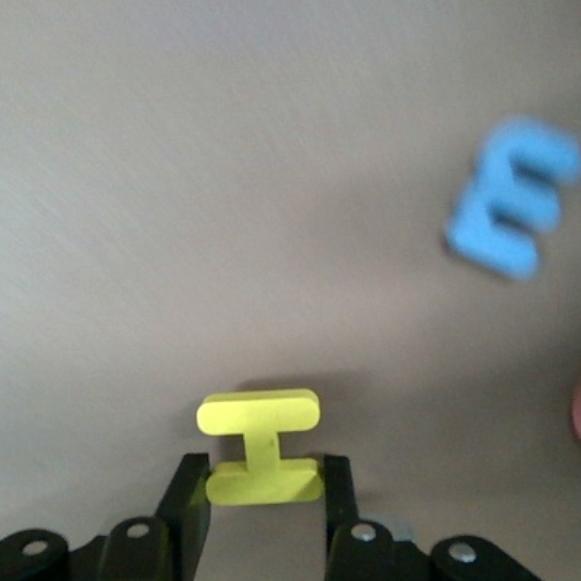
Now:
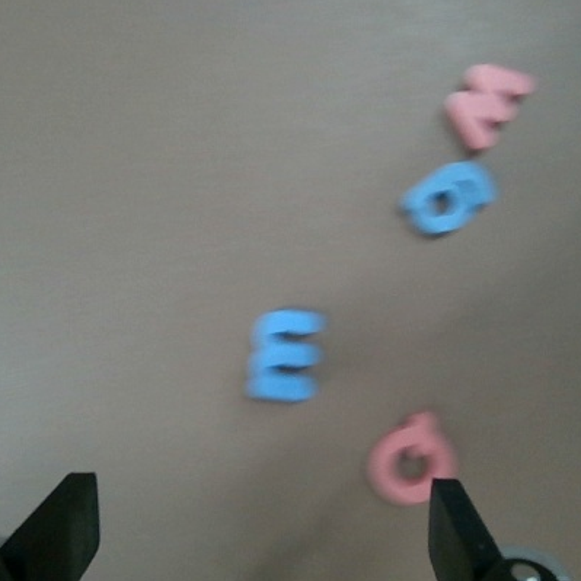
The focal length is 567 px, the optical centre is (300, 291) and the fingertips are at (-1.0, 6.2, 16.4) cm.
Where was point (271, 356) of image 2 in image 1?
[495, 190]
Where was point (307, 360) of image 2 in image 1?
[539, 216]
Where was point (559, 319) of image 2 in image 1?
out of view
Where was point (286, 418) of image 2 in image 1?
[490, 299]
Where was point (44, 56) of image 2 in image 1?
out of view
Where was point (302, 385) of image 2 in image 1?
[522, 253]
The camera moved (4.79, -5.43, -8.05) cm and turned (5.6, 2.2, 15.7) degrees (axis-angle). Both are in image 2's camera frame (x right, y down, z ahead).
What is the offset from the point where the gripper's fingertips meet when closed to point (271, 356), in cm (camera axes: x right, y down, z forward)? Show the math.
Match in image 1: (495, 190)
Lens distortion: small
With the camera's turn undone = (495, 190) rotated by (-5.6, -2.2, -15.7) degrees = (442, 202)
Disparity in x = 442 - 271 = 171 px
Pixels from centre = 442 - 300 = 142 px
Depth = (focal length * move right - pixels from centre * move ahead) / disparity = (567 * 4.79 - 142 * (-8.05)) / 171 = (2715.93 - (-1143.1)) / 171 = 3859.03 / 171 = 22.6 cm
Right of the camera = (x - centre x) * depth / focal length = (271 - 300) * 22.6 / 567 = -1.2 cm
Down from the camera = (y - centre y) * depth / focal length = (356 - 291) * 22.6 / 567 = 2.6 cm
Offset = (right, down, depth) - fingertips = (-1.2, 2.6, 22.6) - (-1.0, 6.2, 16.4) = (-0.2, -3.6, 6.2) cm
Between the fingers? no
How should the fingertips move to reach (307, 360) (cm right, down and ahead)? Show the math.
Match in image 1: (539, 216)
Lens distortion: small
With the camera's turn undone = (539, 216) rotated by (-5.6, -2.2, -15.7) degrees = (490, 215)
Disparity in x = 490 - 307 = 183 px
Pixels from centre = 490 - 300 = 190 px
Depth = (focal length * move right - pixels from centre * move ahead) / disparity = (567 * 4.79 - 190 * (-8.05)) / 183 = (2715.93 - (-1529.5)) / 183 = 4245.43 / 183 = 23.2 cm
Right of the camera = (x - centre x) * depth / focal length = (307 - 300) * 23.2 / 567 = 0.3 cm
Down from the camera = (y - centre y) * depth / focal length = (360 - 291) * 23.2 / 567 = 2.8 cm
Offset = (right, down, depth) - fingertips = (0.3, 2.8, 23.2) - (-1.0, 6.2, 16.4) = (1.3, -3.4, 6.8) cm
Between the fingers? no
